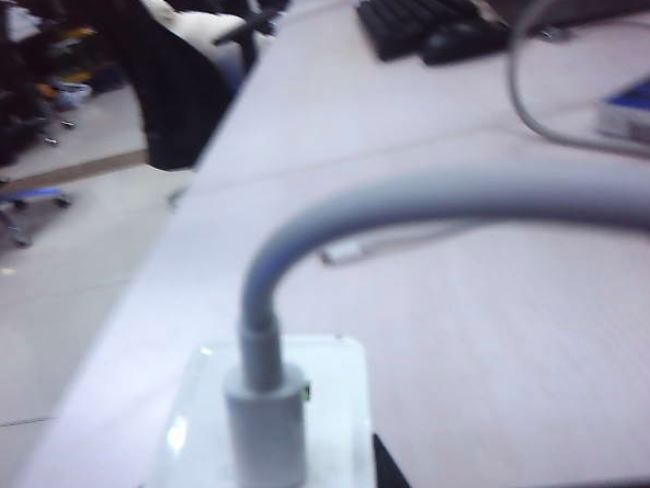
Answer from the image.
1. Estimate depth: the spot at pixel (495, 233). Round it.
12 inches
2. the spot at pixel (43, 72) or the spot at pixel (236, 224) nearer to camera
the spot at pixel (236, 224)
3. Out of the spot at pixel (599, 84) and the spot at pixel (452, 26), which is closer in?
the spot at pixel (599, 84)
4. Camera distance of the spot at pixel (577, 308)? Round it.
9 inches
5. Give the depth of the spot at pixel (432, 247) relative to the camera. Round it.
12 inches
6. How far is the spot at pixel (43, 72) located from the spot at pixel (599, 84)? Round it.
211 inches
